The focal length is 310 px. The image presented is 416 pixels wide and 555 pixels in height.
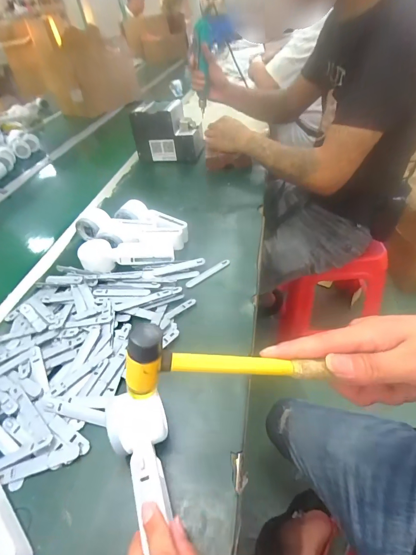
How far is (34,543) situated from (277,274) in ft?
2.386

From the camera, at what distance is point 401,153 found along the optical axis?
78.3 cm

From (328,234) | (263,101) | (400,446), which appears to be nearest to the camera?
(400,446)

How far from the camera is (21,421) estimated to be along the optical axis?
365 mm

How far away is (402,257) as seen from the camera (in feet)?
4.373

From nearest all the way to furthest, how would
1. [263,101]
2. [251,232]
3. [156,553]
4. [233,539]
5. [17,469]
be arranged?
1. [156,553]
2. [233,539]
3. [17,469]
4. [251,232]
5. [263,101]

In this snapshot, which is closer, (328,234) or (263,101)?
(328,234)

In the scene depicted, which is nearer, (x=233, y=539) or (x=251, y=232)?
(x=233, y=539)

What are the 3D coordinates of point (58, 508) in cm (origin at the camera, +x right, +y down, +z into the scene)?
(-15.1, 23.3, 30.9)

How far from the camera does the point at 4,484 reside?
325 millimetres

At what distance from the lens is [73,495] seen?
1.036ft

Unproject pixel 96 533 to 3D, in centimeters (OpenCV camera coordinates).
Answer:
(-10.7, 24.5, 29.3)

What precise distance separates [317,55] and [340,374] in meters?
1.034

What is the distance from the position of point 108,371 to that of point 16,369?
0.423 ft

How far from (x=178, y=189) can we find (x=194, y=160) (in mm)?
198

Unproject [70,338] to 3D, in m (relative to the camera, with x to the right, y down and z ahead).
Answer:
(-0.196, 0.087, 0.435)

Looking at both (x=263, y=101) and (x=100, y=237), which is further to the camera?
(x=263, y=101)

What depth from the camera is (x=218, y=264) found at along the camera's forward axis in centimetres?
55.9

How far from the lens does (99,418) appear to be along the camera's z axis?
0.364 metres

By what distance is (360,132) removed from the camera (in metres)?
0.611

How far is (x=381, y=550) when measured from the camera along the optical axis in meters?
0.378

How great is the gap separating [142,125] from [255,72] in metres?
0.884

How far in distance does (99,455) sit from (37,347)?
0.176 metres
